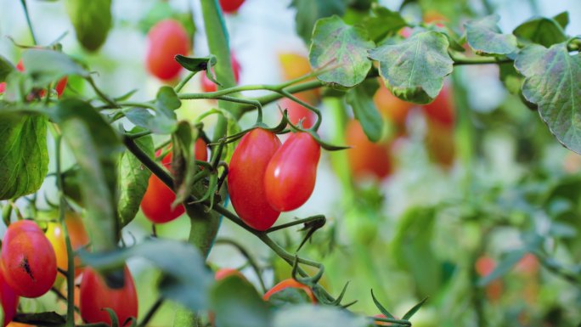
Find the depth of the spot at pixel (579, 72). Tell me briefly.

Approximately 49.6 cm.

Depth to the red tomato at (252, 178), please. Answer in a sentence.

Its depth is about 46.7 cm.

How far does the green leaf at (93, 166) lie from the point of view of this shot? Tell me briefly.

Approximately 34.9 cm.

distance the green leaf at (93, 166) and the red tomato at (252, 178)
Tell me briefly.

Best guess: 12.7 cm.

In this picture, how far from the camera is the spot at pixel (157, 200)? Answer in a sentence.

That's 50.5 cm.

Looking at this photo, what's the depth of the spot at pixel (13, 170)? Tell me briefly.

46.9 cm, roughly.

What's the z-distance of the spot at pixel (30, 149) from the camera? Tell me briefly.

Approximately 47.1 cm.

